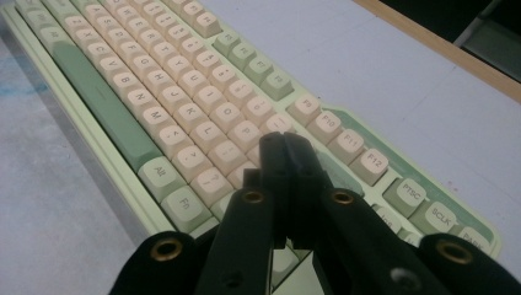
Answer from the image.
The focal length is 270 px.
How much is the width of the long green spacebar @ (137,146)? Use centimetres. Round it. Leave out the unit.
2
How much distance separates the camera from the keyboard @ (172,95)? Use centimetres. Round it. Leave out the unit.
18
